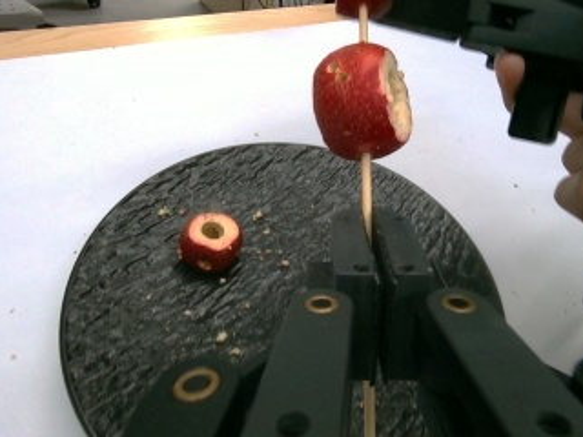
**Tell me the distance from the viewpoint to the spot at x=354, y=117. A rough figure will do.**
Somewhere near 9 cm.

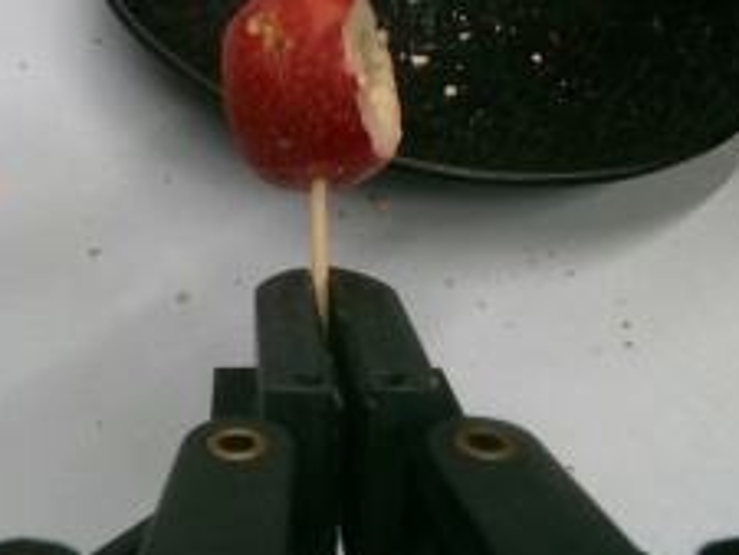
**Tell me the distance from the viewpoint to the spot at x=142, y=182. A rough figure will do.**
Somewhere near 17 cm.

